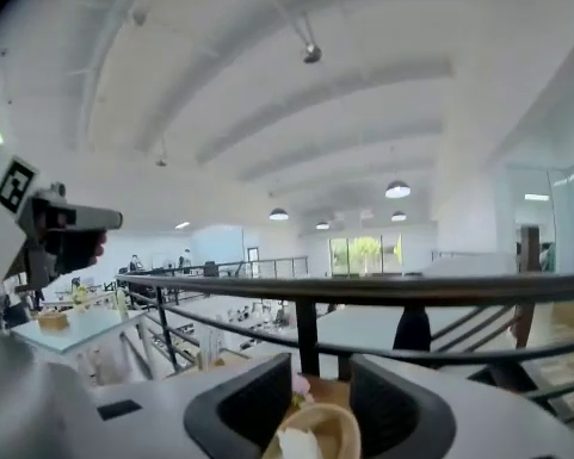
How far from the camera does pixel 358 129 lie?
341.8 centimetres

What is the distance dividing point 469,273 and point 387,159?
4.023 meters

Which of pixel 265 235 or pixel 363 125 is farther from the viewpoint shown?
pixel 265 235

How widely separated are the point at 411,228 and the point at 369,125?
3.874 meters

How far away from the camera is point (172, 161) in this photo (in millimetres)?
4155

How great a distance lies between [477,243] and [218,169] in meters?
6.142

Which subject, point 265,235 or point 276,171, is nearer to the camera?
point 276,171

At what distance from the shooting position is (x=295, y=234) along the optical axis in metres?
6.785

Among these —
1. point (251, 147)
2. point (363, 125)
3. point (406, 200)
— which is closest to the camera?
point (363, 125)

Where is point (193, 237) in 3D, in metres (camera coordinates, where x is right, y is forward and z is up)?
(-3.705, 7.074, -0.252)

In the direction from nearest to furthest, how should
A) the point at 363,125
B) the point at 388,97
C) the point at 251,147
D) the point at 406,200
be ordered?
the point at 388,97
the point at 363,125
the point at 251,147
the point at 406,200

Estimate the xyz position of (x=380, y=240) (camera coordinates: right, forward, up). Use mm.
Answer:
(3209, 5716, -310)

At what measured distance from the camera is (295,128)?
349.1 cm

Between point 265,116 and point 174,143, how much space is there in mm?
2003

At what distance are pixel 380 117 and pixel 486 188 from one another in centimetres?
229.2

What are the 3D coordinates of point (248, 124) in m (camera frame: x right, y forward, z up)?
(-0.795, 3.444, 2.057)

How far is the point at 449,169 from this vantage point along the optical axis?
9.637 ft

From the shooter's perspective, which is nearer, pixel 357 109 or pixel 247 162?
pixel 357 109

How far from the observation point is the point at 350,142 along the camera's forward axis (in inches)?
152.17

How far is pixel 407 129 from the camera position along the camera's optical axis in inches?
121.53

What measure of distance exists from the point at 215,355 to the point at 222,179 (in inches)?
219.14

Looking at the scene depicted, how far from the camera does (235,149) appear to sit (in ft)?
13.579

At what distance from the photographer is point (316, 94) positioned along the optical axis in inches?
106.49
